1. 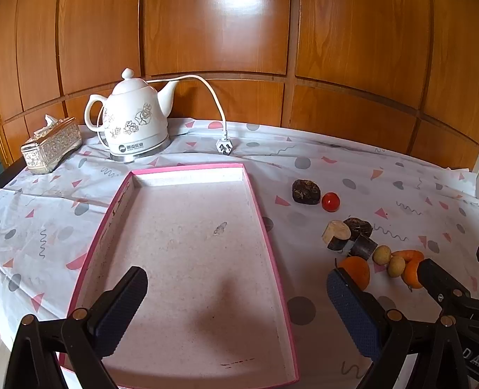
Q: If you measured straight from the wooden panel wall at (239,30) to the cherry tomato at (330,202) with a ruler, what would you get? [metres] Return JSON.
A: {"estimate_m": 0.420}
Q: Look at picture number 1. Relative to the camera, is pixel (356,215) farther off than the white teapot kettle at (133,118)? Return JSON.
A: {"estimate": false}
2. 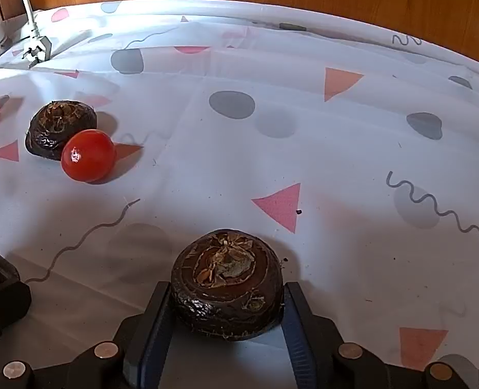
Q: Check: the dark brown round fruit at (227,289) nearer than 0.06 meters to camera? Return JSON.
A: {"estimate": false}
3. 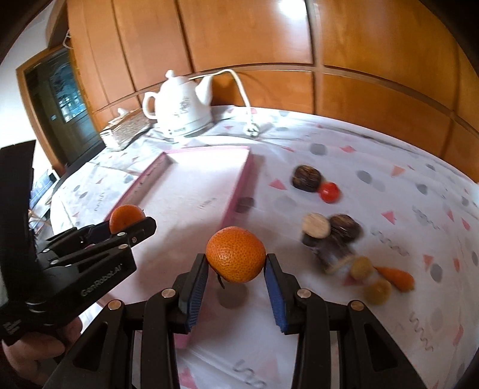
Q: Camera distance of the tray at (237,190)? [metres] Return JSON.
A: {"estimate_m": 0.238}
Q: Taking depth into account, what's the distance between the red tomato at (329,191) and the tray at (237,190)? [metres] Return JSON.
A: {"estimate_m": 0.122}
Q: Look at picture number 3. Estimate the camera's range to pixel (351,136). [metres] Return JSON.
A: {"estimate_m": 0.332}
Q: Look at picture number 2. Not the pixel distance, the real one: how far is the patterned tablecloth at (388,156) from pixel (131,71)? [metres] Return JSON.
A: {"estimate_m": 0.195}
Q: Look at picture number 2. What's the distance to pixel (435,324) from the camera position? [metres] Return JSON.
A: {"estimate_m": 0.108}
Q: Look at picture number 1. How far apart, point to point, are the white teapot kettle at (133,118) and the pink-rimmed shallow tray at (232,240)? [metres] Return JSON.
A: {"estimate_m": 0.314}
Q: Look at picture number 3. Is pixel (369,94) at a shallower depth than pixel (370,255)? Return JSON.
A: {"estimate": false}
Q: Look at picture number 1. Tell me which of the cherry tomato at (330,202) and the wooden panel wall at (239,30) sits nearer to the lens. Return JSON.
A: {"estimate": "cherry tomato"}
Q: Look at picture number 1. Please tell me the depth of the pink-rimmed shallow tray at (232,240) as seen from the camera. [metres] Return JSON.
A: {"estimate_m": 0.241}
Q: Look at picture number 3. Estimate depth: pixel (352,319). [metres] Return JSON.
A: {"estimate_m": 0.053}
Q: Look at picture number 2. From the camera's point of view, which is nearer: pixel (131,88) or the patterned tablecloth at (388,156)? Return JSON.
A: {"estimate": "patterned tablecloth at (388,156)"}
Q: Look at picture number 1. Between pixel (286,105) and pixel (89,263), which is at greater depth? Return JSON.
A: {"estimate": "pixel (286,105)"}
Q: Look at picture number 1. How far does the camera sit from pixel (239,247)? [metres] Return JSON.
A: {"estimate_m": 0.232}
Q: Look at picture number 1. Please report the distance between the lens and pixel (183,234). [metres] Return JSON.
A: {"estimate_m": 0.245}
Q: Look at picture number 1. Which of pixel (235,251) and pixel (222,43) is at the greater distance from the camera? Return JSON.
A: {"estimate": "pixel (222,43)"}
